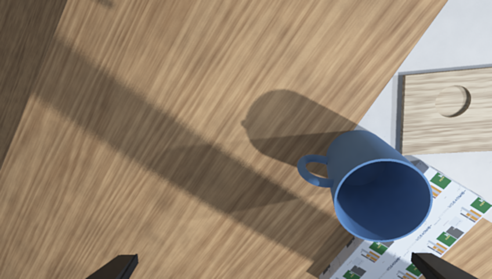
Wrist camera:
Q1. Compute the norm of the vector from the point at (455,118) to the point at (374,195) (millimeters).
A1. Approximately 133 mm.

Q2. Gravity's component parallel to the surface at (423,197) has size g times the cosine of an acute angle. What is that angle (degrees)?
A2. Approximately 1°.

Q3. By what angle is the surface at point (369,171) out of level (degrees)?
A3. Approximately 0°.

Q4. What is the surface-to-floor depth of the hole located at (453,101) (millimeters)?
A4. Approximately 5 mm.

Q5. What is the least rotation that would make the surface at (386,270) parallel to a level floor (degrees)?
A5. Approximately 0°.

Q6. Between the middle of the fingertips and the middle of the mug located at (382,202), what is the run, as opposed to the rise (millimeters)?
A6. Approximately 117 mm.

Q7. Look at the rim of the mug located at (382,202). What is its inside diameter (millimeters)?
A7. Approximately 86 mm.

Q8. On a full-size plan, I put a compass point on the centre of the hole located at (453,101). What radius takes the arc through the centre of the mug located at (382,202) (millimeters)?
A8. Approximately 128 mm.

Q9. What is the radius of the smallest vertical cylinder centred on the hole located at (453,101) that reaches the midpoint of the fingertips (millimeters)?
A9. Approximately 198 mm.

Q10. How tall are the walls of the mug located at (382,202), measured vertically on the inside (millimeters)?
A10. Approximately 114 mm.

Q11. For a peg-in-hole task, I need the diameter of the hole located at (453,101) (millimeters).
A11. Approximately 39 mm.

